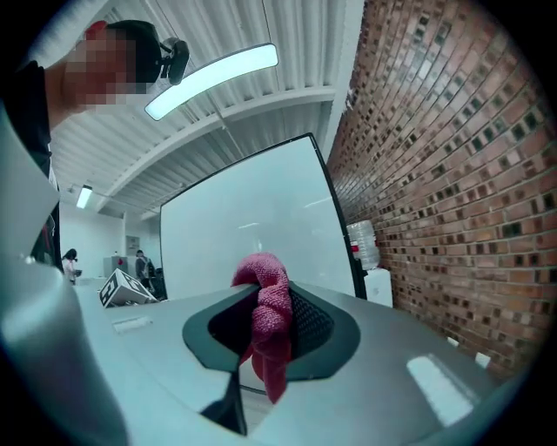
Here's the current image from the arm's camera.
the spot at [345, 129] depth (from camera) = 121.5 cm
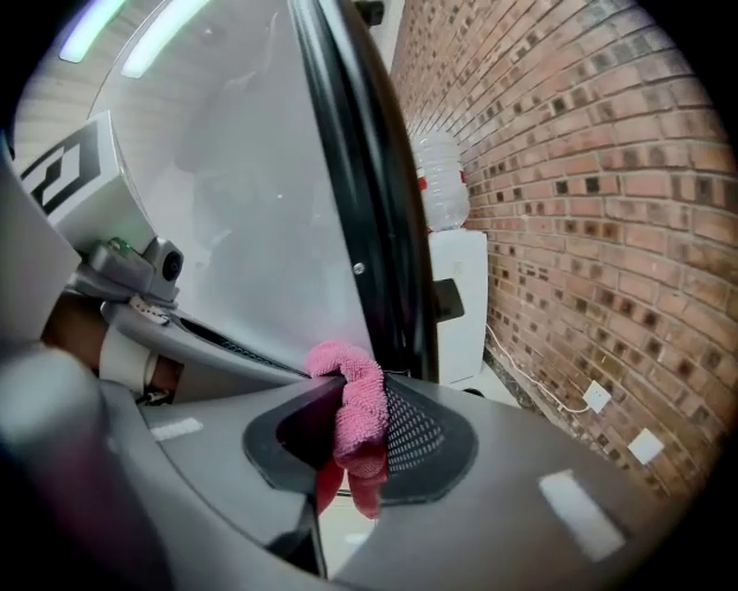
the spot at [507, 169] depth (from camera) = 50.2 cm
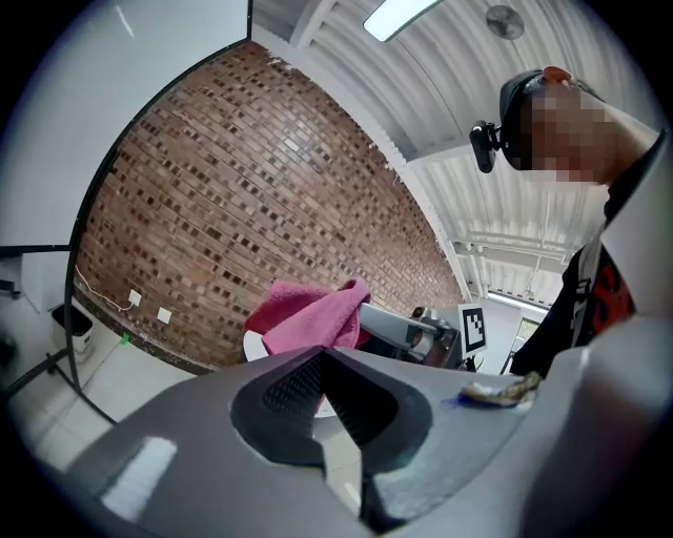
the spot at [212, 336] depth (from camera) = 78.8 cm
